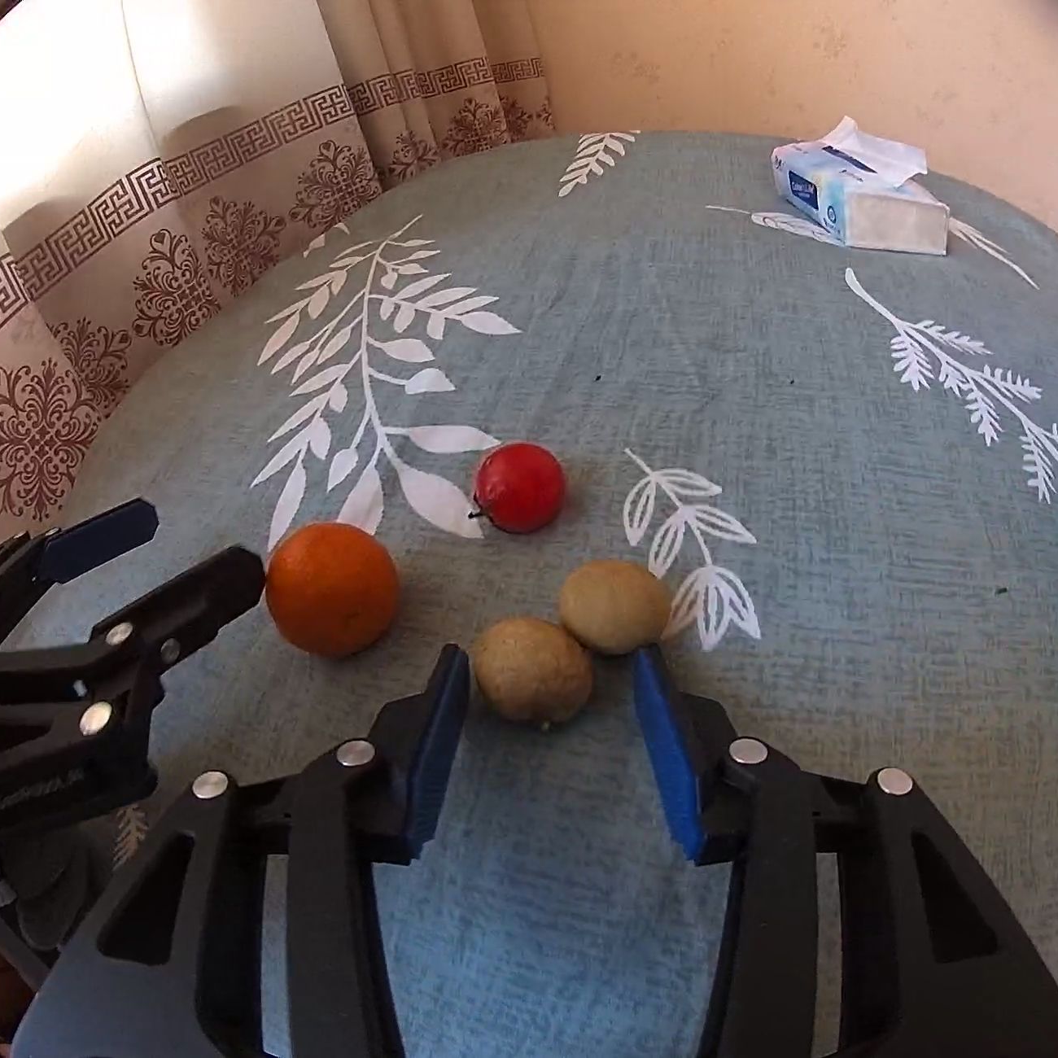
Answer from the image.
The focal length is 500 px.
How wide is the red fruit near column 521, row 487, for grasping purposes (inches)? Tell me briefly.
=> 1.1 inches, roughly.
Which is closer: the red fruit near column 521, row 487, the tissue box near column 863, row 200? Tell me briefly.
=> The red fruit is closer.
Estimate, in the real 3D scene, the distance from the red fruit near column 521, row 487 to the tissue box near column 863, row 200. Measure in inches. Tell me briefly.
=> About 11.3 inches.
